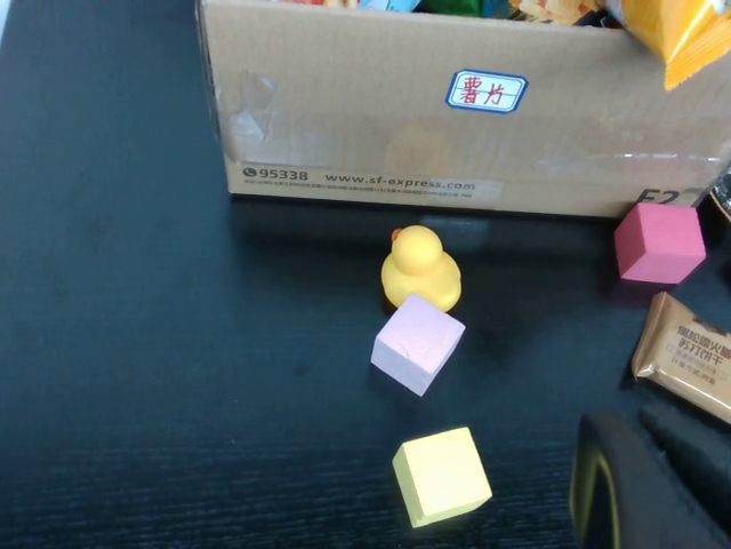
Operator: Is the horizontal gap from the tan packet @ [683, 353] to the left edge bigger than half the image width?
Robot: Yes
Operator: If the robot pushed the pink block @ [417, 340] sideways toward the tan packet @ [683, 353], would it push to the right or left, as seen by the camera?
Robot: Right
